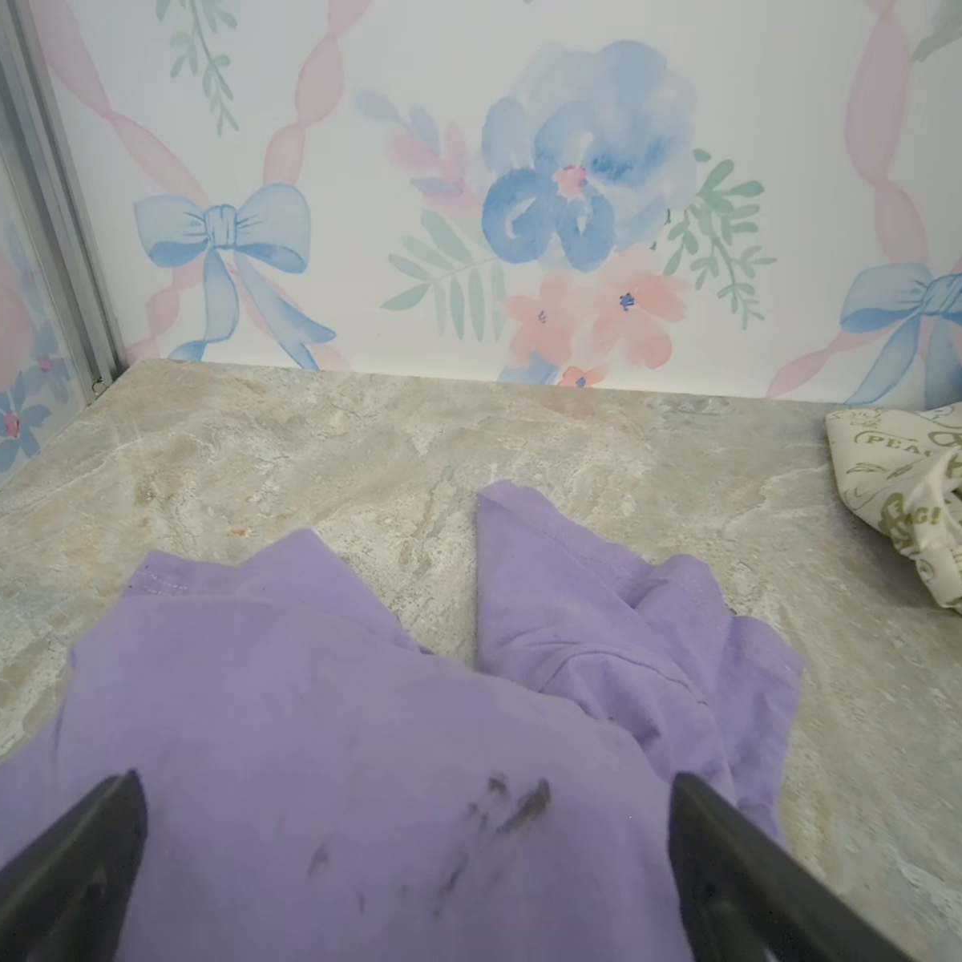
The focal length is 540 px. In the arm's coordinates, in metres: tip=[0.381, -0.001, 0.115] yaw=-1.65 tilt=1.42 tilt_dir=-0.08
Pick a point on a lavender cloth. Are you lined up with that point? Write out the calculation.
Lavender cloth: at (394, 806)
Spot straight below the gripper: (396, 858)
Offset right in the picture ~ -0.001 m
Offset up in the picture ~ 0.010 m
Picture right, in the arm's axes = (cos(yaw), sin(yaw)) = (cos(-1.65), sin(-1.65)) = (-0.079, -0.997)
Picture up, in the arm's axes = (-sin(yaw), cos(yaw)) = (0.997, -0.079)
Move = offset right * picture right + offset up * picture up = -0.001 * (-0.079, -0.997) + 0.010 * (0.997, -0.079) = (0.010, 0.000) m
Target = tip + move = (0.381, -0.001) + (0.010, 0.000) = (0.391, -0.001) m
Distance to move = sqrt(0.010**2 + 0.000**2) = 0.010 m
Lined up (within 0.02 m)? 0.010 < 0.02, so yes
